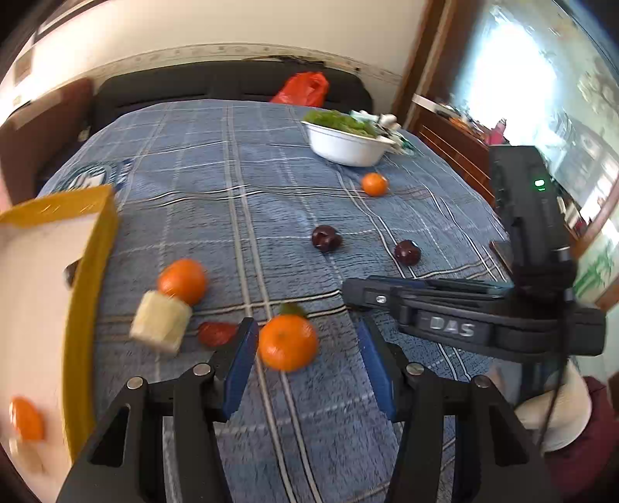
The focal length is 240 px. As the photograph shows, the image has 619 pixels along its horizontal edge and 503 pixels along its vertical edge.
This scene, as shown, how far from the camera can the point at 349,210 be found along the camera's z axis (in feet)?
0.906

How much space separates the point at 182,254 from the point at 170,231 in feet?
0.116

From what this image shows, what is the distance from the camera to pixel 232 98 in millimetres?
1084

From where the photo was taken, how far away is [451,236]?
0.292 meters

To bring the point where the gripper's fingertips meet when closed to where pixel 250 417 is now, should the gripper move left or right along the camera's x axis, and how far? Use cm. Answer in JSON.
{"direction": "left", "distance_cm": 3.5}

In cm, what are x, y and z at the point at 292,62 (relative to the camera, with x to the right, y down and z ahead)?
(-10.2, -126.5, 113.5)

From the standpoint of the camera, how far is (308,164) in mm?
330

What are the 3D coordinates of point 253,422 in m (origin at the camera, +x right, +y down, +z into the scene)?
(-0.033, 0.098, 0.117)

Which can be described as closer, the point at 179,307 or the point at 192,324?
the point at 179,307

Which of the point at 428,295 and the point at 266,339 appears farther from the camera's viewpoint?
the point at 266,339

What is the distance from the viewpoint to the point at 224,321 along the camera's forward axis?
0.158 meters

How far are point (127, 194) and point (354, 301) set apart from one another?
0.283 meters

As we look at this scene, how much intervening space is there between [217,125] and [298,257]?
37.3 centimetres

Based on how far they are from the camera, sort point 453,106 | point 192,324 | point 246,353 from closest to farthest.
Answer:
point 246,353
point 192,324
point 453,106

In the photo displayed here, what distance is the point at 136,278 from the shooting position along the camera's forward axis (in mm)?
160

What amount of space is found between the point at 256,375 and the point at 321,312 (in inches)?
2.75

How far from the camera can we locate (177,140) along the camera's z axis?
333 millimetres

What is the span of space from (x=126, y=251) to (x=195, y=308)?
0.318 feet

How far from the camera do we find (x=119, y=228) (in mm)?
188

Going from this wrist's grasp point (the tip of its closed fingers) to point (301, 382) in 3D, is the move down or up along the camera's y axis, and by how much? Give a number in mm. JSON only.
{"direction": "down", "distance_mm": 45}

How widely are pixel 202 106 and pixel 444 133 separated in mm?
1138

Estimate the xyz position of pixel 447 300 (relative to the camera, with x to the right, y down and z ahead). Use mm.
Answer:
(65, 19, 96)

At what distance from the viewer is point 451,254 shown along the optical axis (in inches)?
10.49

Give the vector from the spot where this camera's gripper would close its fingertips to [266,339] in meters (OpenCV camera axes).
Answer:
(-0.025, 0.012, 0.003)

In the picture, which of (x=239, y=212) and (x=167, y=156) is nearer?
(x=239, y=212)

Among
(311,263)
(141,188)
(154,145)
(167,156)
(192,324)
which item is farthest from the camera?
(154,145)

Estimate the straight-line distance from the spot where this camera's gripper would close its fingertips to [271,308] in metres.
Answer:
0.051
